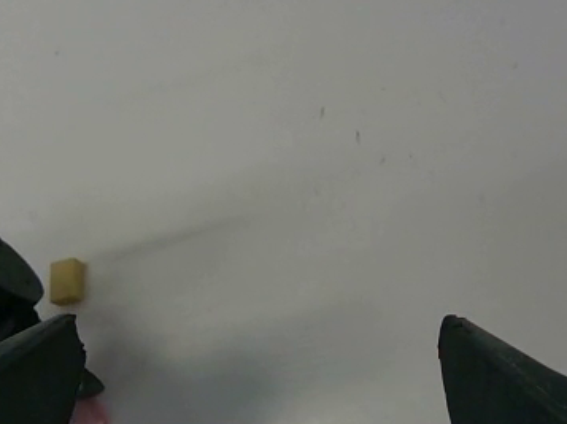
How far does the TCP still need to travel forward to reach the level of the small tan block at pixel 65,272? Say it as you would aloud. Twenty-one centimetres
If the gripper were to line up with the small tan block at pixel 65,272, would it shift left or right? Left
